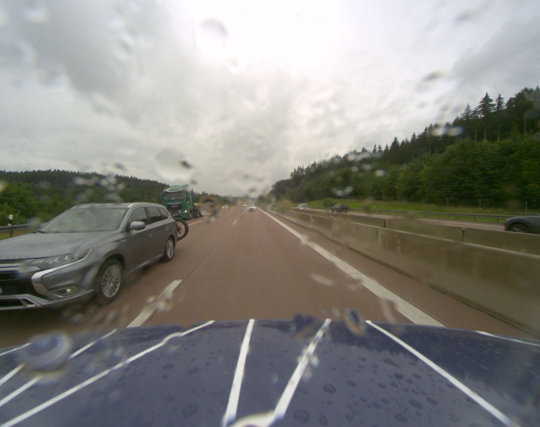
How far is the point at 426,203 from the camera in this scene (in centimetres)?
4772

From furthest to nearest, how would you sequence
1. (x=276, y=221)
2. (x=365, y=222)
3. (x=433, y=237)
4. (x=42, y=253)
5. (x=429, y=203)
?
(x=429, y=203) > (x=276, y=221) > (x=365, y=222) > (x=433, y=237) > (x=42, y=253)

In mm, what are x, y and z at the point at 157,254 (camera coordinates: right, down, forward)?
(-2782, 988, 5396)

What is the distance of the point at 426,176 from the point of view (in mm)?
48546

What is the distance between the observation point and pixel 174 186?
77.0ft

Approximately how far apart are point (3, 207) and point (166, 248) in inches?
1255

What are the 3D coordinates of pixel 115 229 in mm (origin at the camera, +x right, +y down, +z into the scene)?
(-4061, 422, 5625)

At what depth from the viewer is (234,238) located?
35.9ft

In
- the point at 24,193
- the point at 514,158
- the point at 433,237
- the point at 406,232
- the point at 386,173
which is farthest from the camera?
the point at 386,173

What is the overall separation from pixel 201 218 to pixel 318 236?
18646 mm

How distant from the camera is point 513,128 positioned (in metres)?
36.4

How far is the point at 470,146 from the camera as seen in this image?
40.6m

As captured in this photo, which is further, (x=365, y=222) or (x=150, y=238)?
(x=365, y=222)

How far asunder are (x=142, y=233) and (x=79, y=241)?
1022 mm

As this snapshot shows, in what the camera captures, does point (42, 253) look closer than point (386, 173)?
Yes

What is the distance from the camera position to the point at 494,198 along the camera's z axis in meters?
36.4

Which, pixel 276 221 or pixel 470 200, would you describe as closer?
pixel 276 221

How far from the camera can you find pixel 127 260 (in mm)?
3958

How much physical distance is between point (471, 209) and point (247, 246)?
40.1 metres

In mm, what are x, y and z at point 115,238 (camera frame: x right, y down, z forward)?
(-2900, 459, 4018)

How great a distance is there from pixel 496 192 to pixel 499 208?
2.63 meters

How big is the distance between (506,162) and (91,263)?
157 feet

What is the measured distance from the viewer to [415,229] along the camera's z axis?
318 inches
